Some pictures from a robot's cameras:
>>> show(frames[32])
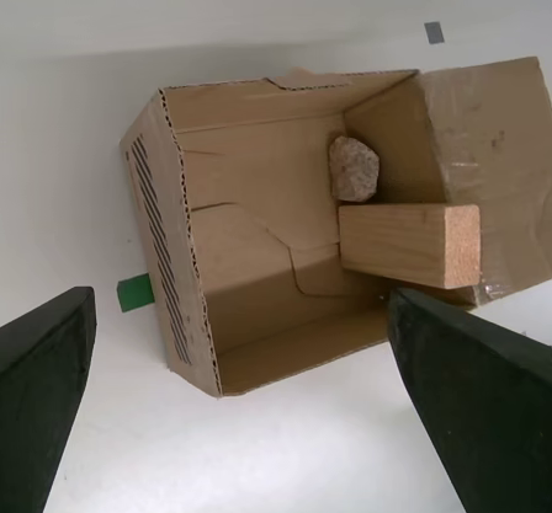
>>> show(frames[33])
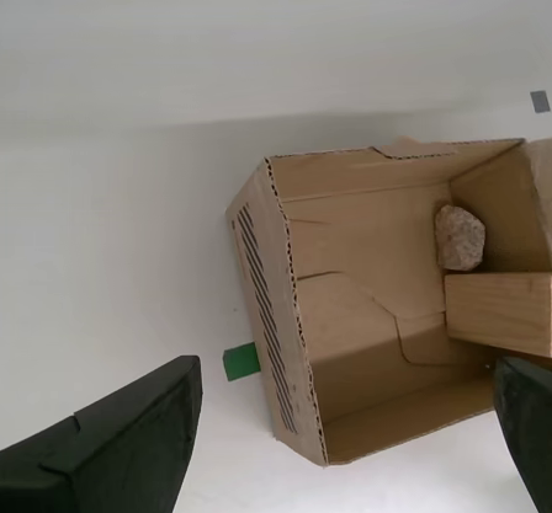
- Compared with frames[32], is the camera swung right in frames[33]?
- no
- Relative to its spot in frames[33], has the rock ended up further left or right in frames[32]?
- left
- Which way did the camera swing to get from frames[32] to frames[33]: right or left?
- left
